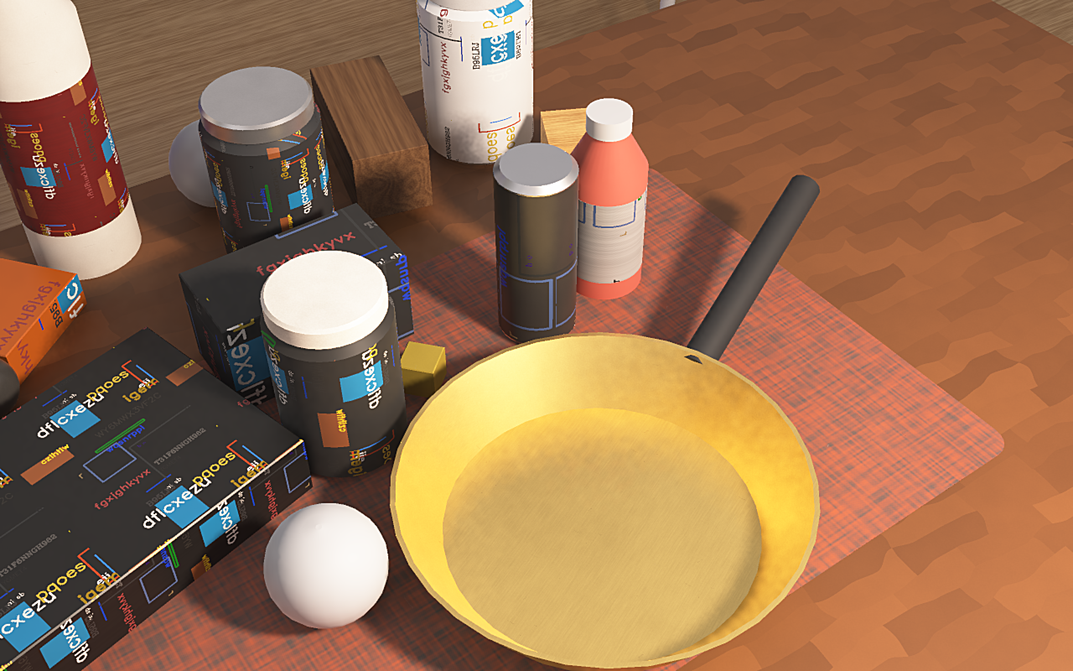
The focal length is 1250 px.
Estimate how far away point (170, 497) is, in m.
0.698
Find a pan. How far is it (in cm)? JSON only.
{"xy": [613, 487], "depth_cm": 75.2}
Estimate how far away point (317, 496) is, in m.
0.753
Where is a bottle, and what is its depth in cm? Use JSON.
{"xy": [609, 202], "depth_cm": 82.0}
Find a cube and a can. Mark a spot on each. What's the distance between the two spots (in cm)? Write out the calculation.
Cube: at (422, 369), depth ≈ 79.6 cm
Can: at (536, 241), depth ≈ 77.8 cm
Difference in the image plane ≈ 10.8 cm
Depth difference = 79.6 - 77.8 = 1.8 cm
Straight-line distance = √(difference in the image plane² + depth difference²) = √(10.8² + 1.8²) = 10.9 cm
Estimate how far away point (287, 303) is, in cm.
69.4
